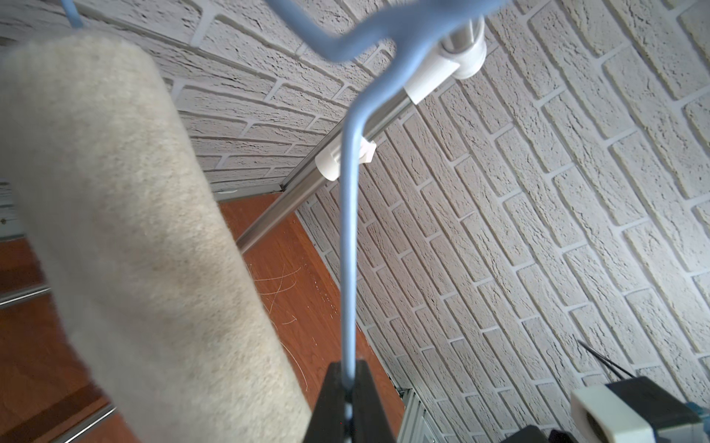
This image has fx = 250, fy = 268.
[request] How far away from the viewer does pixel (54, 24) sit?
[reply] 0.207 m
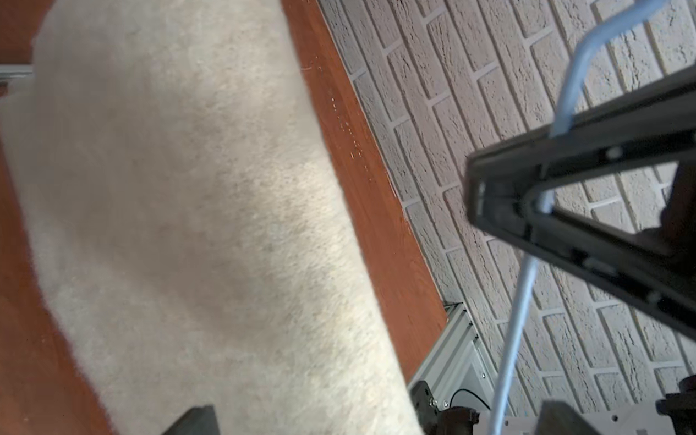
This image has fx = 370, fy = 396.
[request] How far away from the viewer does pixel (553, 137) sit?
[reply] 0.089 m
